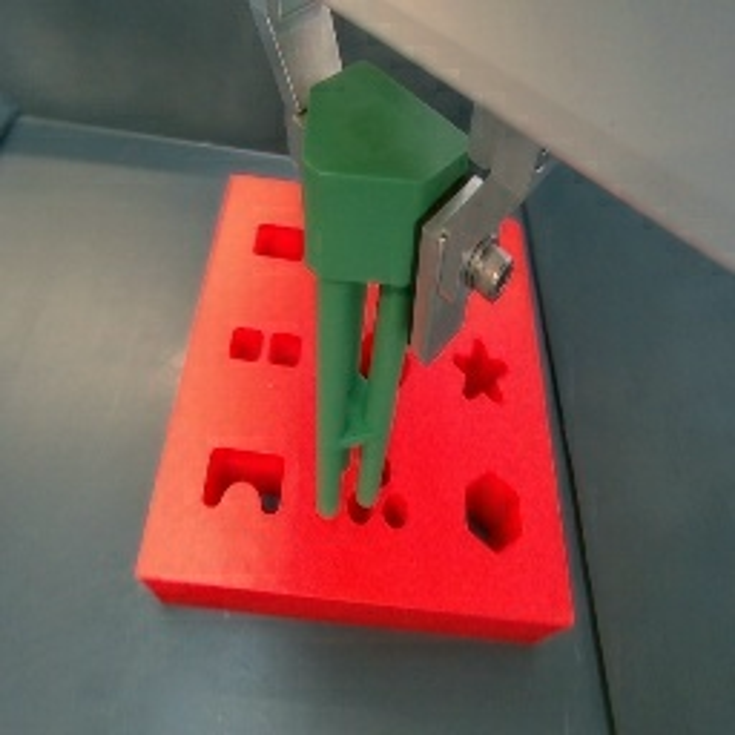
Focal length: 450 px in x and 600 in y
The spot at (673, 314) to the spot at (713, 661), how far in centimetres?
=> 16.4 centimeters
For this image, determine the depth of the spot at (225, 475). Give it in centimetres.
=> 26.9 centimeters
Compare the depth of the spot at (641, 492) and the spot at (236, 696). Which is farther?
=> The spot at (641, 492)
From this vantage point, how far off is the spot at (294, 412) in centimetres?
=> 26.9 centimeters
How much more depth does the spot at (673, 314) have than the spot at (208, 509) in centimetres?
=> 6.8 centimeters
How far away does the spot at (713, 661) sit from the point where this was shot in centimetres?
=> 23.7 centimeters
I want to know how far the spot at (294, 412) is from the spot at (225, 475). Give it in centimetres.
=> 5.0 centimeters
How far is the spot at (208, 509) located from the spot at (236, 696) in centimetres?
=> 8.2 centimeters
